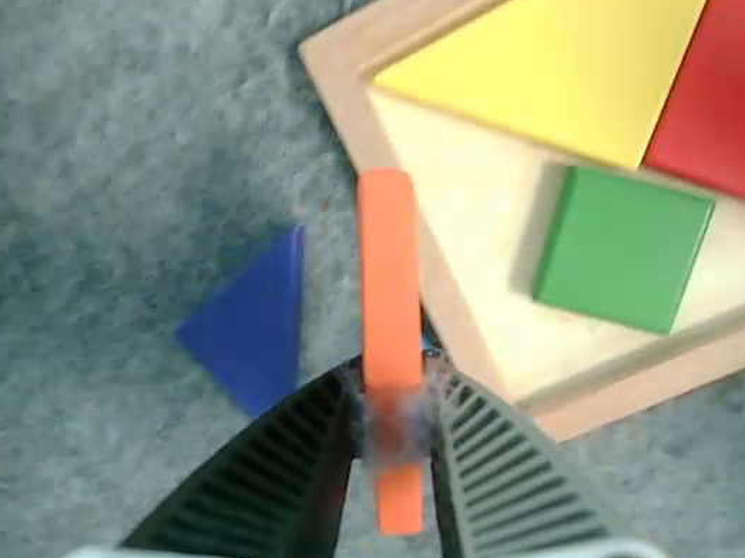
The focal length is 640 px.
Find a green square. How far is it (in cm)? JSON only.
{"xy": [626, 237], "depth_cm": 15.7}
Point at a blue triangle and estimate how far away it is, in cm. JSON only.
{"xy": [242, 333], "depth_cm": 17.4}
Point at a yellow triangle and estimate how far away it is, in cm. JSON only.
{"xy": [569, 67], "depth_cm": 15.2}
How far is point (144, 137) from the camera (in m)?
0.175
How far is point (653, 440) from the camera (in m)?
0.176
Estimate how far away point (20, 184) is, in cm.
18.1
